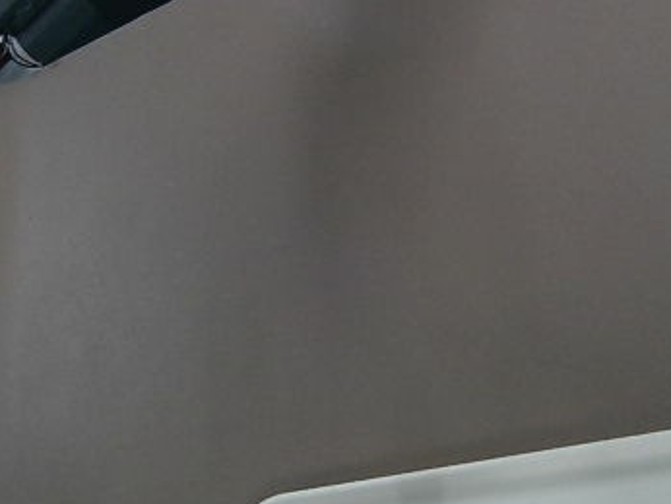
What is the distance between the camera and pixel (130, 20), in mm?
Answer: 578 mm.
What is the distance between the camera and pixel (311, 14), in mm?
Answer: 458 mm.
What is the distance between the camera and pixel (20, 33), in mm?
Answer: 555 mm.
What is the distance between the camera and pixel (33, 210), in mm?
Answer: 519 mm.
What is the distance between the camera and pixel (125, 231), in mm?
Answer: 475 mm.
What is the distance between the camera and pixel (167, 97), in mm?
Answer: 493 mm.
